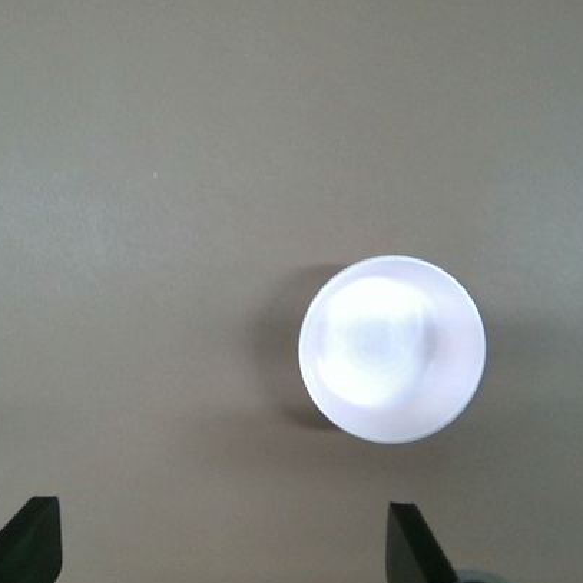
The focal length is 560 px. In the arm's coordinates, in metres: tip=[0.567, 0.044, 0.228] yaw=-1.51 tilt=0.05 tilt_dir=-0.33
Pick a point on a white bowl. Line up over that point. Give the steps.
White bowl: pixel (393, 331)
Going straight down, the gripper lands at: (239, 397)
Gap right in the image ≈ 0.110 m
Gap up in the image ≈ 0.045 m
Image right, in the arm's axes = (cos(yaw), sin(yaw)) = (cos(-1.51), sin(-1.51)) = (0.061, -0.998)
Image up, in the arm's axes = (-sin(yaw), cos(yaw)) = (0.998, 0.061)
Move = gap right × image right + gap up × image up = 0.110 × (0.061, -0.998) + 0.045 × (0.998, 0.061) = (0.052, -0.107) m
Target = tip + move = (0.567, 0.044) + (0.052, -0.107) = (0.619, -0.063) m
Distance to move = √(0.052² + (-0.107)²) = 0.119 m
Lined up already (within 0.02 m)? 0.119 ≥ 0.02, so no
